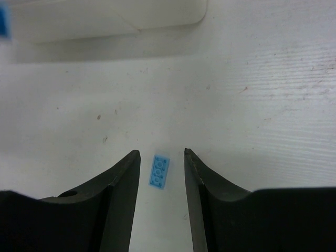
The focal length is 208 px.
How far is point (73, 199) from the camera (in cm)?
6.4
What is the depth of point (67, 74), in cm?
26.0
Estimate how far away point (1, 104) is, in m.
0.315
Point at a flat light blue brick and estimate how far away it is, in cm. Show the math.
Location: (159, 171)
Edge pixels: (156, 187), (162, 156)
Size in pixels = sqrt((162 - 156)**2 + (187 - 156)**2) = 32 px
Real size ~ 3.2 cm
Depth = focal length * real size / size in pixels = 208 * 3.2 / 32 = 20.8 cm
